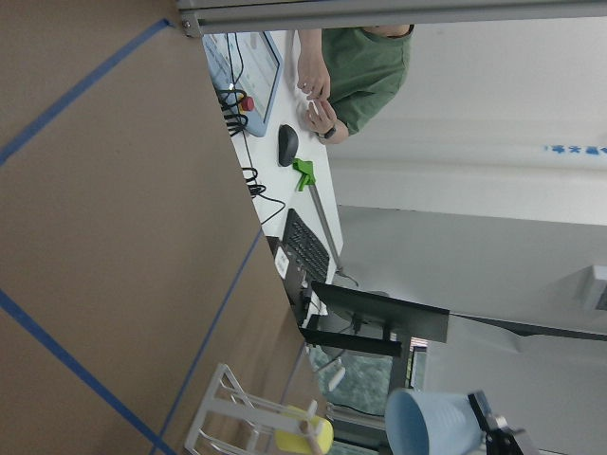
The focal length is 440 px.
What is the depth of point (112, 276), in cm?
48.0
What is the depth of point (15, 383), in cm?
38.2
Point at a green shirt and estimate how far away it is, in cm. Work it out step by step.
Position in the image: (367, 63)
Opposite edges: (367, 32), (367, 122)
Size in pixels = 122 − 32 = 90 px
True size ≈ 28.7 cm
Distance from the camera = focal length × true size / size in pixels = 440 × 28.7 / 90 = 140.3 cm
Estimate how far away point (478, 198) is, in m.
2.33
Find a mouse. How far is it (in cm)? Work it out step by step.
Position in the image: (287, 136)
Opposite edges: (288, 125), (288, 165)
Size in pixels = 165 − 125 = 40 px
True size ≈ 10.2 cm
Distance from the camera = focal length × true size / size in pixels = 440 × 10.2 / 40 = 112.2 cm
